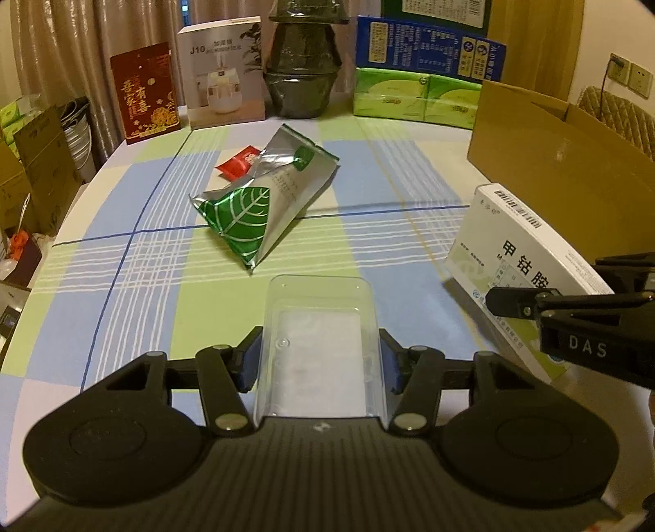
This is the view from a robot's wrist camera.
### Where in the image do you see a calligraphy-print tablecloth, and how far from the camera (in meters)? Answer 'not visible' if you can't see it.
not visible

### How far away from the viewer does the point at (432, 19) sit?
0.365 metres.

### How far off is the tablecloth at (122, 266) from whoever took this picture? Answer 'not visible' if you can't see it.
0.243 metres.

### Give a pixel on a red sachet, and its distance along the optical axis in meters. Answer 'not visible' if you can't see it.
(239, 161), 0.330 metres

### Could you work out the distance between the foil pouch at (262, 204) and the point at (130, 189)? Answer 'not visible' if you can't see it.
0.216 metres.

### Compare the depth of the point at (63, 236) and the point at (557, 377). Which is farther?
The point at (63, 236).

